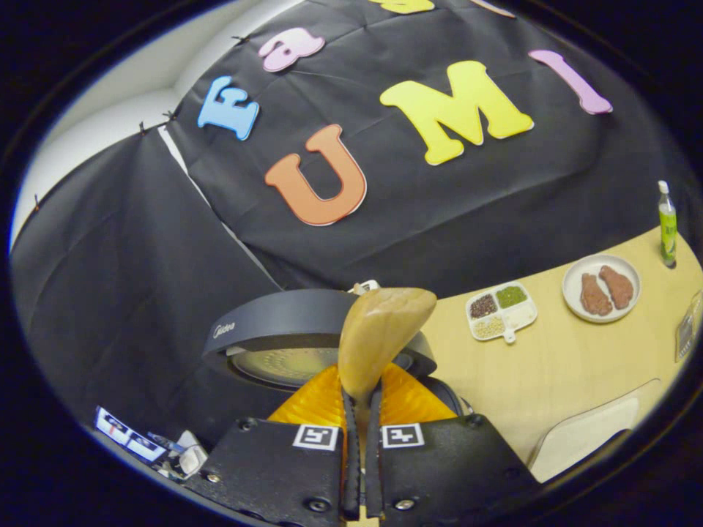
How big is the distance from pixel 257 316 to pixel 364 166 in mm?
623

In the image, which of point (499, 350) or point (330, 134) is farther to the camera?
point (330, 134)

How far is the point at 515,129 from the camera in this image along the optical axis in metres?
0.406

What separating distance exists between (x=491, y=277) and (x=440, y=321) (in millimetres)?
268

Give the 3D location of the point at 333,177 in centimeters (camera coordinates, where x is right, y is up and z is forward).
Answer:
(-5.5, 29.6, 66.7)

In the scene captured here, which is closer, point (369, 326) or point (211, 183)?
point (369, 326)

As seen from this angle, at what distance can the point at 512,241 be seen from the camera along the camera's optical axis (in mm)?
576

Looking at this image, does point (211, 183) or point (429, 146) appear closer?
point (429, 146)

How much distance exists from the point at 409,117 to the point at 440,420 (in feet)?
2.288

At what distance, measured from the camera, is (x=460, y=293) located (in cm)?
72.4

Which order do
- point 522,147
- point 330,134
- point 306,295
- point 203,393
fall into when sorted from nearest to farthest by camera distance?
point 306,295 < point 522,147 < point 330,134 < point 203,393

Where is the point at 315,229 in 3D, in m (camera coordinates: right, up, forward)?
(-0.116, 0.126, 0.751)

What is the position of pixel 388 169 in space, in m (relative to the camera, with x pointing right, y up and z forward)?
(0.105, 0.308, 0.619)

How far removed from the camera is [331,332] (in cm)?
12.7

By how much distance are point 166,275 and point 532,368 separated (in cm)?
130.7

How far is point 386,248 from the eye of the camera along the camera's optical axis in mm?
732

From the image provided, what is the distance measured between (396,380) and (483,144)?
0.657 meters

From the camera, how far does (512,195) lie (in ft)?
1.675

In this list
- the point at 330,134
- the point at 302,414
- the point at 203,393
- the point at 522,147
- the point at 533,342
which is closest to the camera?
the point at 302,414

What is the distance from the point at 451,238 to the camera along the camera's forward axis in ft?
2.126

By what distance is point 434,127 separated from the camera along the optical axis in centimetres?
50.2

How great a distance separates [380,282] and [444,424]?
736 millimetres

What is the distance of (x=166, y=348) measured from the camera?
2.449 ft
